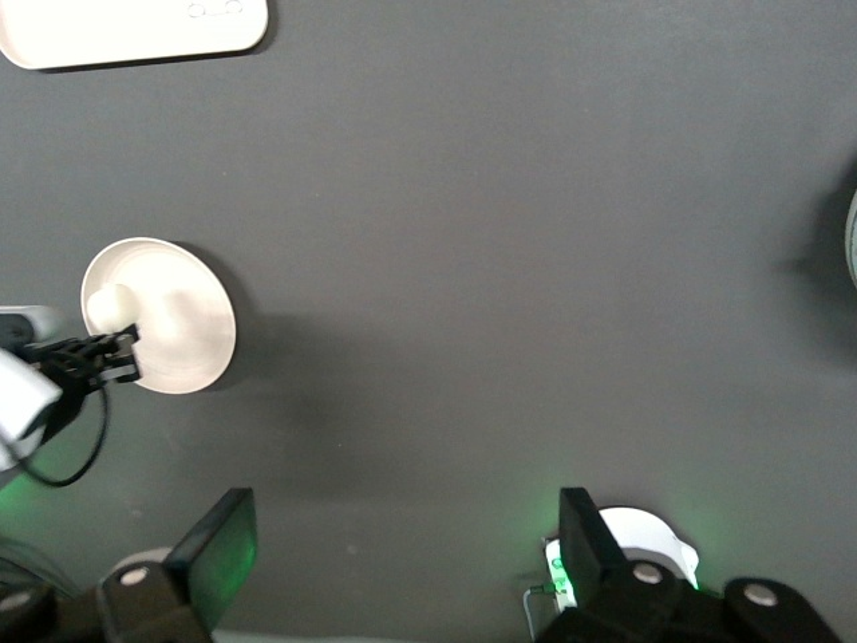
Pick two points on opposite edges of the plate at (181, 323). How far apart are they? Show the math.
True size: about 19.9 cm
Opposite edges: (102, 251), (220, 376)
Size in the image = sqrt((220 - 102)^2 + (376 - 251)^2) = 172 px
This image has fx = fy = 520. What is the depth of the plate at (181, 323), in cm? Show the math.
Distance = focal length * true size / size in the image = 520 * 19.9 / 172 = 60.2 cm
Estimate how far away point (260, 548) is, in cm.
75.7
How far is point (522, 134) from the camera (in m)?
0.529
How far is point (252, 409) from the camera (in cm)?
68.0
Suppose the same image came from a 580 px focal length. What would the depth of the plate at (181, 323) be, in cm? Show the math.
Distance = focal length * true size / size in the image = 580 * 19.9 / 172 = 67.1 cm
